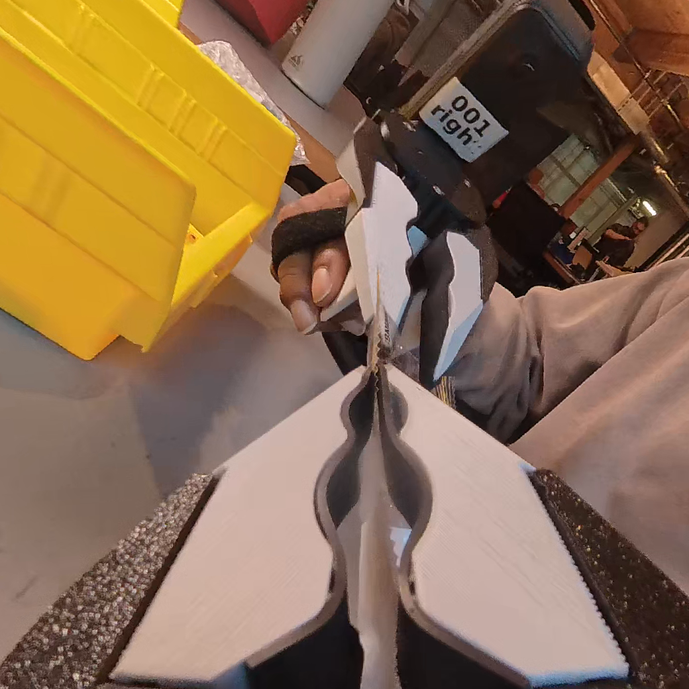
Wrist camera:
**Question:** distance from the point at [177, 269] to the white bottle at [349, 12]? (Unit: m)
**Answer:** 0.804 metres

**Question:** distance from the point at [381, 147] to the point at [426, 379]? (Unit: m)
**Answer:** 0.124 metres

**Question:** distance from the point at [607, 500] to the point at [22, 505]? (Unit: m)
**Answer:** 0.308 metres

